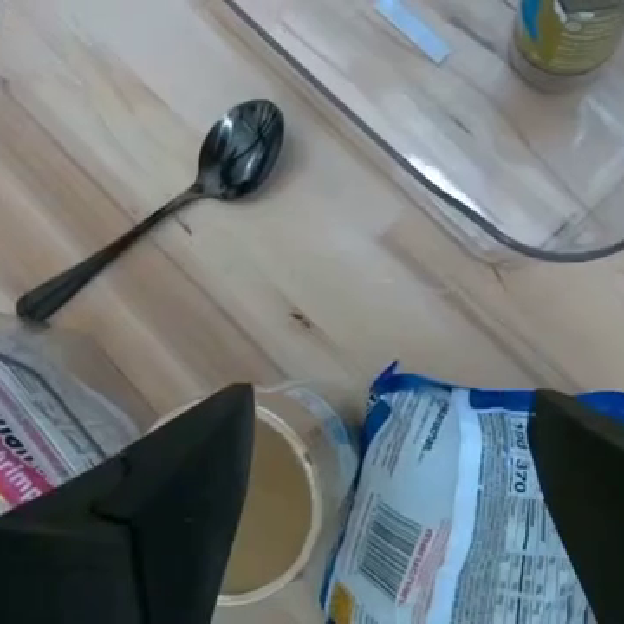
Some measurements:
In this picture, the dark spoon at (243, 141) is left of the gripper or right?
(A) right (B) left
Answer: (B) left
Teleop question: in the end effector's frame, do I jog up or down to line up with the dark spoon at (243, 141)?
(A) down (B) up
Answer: (B) up
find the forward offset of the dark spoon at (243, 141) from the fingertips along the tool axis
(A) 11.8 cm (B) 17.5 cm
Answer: (B) 17.5 cm
